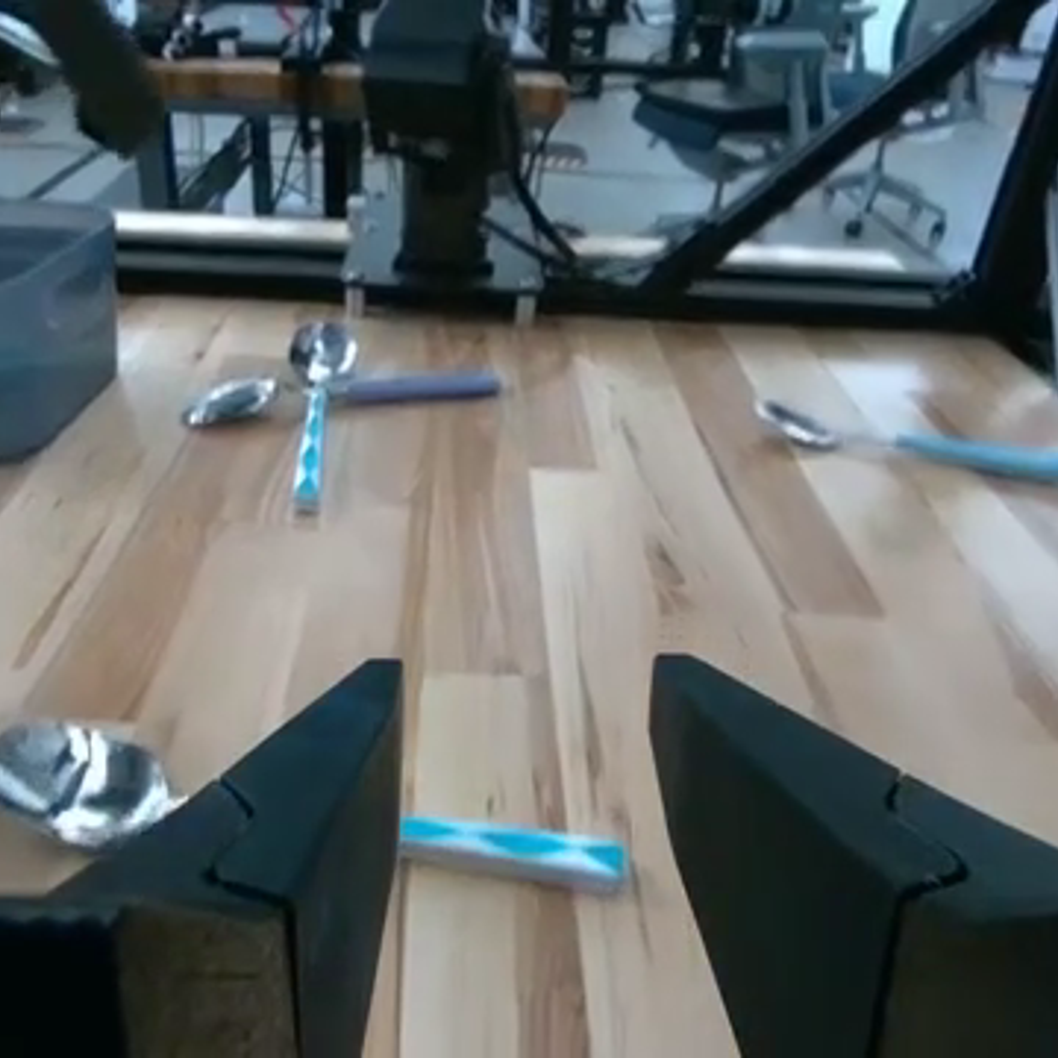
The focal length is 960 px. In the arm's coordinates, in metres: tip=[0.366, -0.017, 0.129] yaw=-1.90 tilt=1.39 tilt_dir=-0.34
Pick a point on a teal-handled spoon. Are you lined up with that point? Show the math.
Teal-handled spoon: at (506, 850)
Where the gripper would land if it went straight down: below the picture
Gap right in the picture ≈ 0.010 m
Gap up in the picture ≈ 0.092 m
Picture right, in the arm's axes = (cos(yaw), sin(yaw)) = (cos(-1.90), sin(-1.90)) = (-0.323, -0.946)
Picture up, in the arm's axes = (-sin(yaw), cos(yaw)) = (0.946, -0.323)
Move = gap right × picture right + gap up × picture up = 0.010 × (-0.323, -0.946) + 0.092 × (0.946, -0.323) = (0.084, -0.039) m
Target = tip + move = (0.366, -0.017) + (0.084, -0.039) = (0.450, -0.056) m
Distance to move = √(0.084² + (-0.039)²) = 0.093 m
Lined up (within 0.02 m)? 0.093 ≥ 0.02, so no
